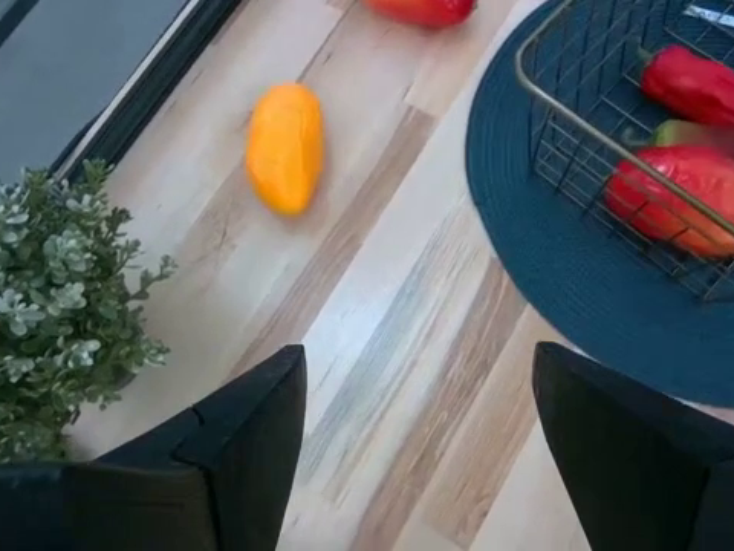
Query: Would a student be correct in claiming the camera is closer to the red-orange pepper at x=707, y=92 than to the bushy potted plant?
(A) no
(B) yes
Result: (A) no
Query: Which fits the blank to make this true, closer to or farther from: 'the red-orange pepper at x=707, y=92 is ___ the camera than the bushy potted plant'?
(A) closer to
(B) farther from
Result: (B) farther from
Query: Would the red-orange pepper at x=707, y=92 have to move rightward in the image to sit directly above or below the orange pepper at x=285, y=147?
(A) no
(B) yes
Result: (A) no
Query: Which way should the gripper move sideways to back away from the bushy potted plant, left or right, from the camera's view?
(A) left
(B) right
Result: (B) right
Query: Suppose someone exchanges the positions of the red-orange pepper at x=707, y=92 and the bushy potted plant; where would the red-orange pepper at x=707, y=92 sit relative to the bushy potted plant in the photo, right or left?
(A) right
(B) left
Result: (B) left
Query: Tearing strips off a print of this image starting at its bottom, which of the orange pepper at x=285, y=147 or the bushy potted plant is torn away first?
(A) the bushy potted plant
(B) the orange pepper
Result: (A) the bushy potted plant
